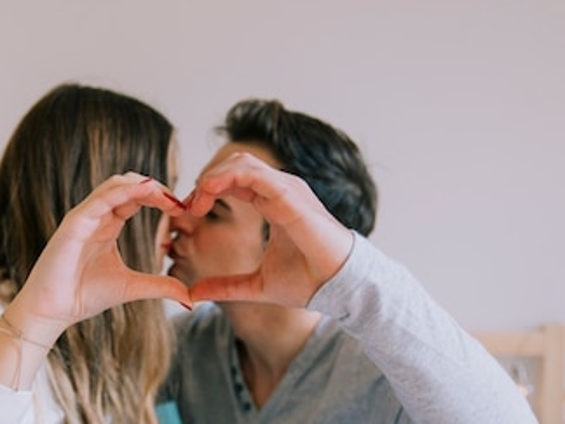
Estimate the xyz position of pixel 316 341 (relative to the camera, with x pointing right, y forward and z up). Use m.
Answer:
(0.05, 1.18, -0.18)

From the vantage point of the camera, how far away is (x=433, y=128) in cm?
189

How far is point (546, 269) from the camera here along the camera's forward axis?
6.29 feet

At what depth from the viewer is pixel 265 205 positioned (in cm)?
80

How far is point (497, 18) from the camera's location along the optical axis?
1.90 meters

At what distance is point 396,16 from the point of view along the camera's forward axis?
1880 millimetres

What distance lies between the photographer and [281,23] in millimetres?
1857

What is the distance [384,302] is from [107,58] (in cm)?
121

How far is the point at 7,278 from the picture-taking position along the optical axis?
1.04m

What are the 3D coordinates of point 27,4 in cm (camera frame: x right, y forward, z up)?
(-57, 181, 46)

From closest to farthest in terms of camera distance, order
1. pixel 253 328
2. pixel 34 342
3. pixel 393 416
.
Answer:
pixel 34 342 < pixel 393 416 < pixel 253 328

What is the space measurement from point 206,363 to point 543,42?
1.10 metres

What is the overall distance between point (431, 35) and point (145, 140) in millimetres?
983

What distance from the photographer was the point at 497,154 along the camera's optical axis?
190cm

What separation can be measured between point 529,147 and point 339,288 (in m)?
1.23

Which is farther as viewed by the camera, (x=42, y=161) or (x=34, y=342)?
(x=42, y=161)

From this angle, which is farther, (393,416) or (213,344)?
(213,344)

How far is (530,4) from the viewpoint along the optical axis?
1.91 meters

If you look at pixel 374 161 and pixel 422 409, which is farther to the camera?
pixel 374 161

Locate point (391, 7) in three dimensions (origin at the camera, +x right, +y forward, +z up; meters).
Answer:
(0.23, 1.88, 0.44)

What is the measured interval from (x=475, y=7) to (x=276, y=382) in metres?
1.07

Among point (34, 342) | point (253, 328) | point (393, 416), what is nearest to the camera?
point (34, 342)

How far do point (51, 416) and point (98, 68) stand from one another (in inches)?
40.9
